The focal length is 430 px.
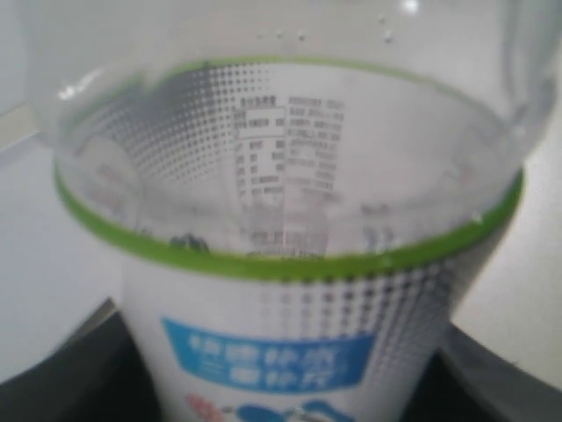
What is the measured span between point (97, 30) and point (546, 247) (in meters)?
0.540

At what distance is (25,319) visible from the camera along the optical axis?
0.231 meters

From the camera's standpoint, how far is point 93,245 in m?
0.276

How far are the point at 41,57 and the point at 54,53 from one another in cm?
1.7

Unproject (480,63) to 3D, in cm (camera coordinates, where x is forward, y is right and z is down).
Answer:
(42.6, 19.7, -12.5)

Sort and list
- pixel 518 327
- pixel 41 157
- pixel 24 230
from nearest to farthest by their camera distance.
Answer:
pixel 518 327 → pixel 24 230 → pixel 41 157

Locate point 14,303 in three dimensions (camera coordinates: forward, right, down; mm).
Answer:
(241, -146, 62)

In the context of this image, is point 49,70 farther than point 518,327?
Yes

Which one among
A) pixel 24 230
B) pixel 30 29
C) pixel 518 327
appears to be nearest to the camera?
pixel 518 327

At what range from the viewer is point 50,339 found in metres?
0.218

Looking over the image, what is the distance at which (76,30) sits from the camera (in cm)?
52.4

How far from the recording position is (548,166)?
0.297m

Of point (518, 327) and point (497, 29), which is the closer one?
point (518, 327)

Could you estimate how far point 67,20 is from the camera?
1.676 feet

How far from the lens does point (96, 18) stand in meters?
0.544

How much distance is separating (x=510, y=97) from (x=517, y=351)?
262 millimetres

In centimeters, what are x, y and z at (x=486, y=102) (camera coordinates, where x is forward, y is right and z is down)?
(38.1, 18.0, -7.8)

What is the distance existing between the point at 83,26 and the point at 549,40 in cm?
52.1

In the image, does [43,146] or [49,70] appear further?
[49,70]

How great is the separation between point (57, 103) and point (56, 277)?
0.283m

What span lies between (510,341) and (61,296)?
0.229 m

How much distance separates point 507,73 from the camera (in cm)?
40.9

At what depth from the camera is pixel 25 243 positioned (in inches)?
11.14
